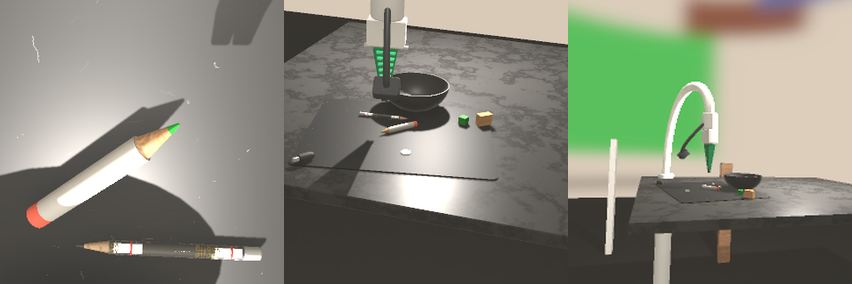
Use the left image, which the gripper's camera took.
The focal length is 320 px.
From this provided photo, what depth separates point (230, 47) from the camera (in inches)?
5.37

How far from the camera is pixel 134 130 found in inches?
6.11

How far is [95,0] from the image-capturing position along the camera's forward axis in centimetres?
12.7

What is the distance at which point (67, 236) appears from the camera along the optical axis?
0.640 ft

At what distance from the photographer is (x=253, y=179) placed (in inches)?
6.80

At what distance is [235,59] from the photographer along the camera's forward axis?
13.9 centimetres

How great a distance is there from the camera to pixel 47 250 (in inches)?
7.96
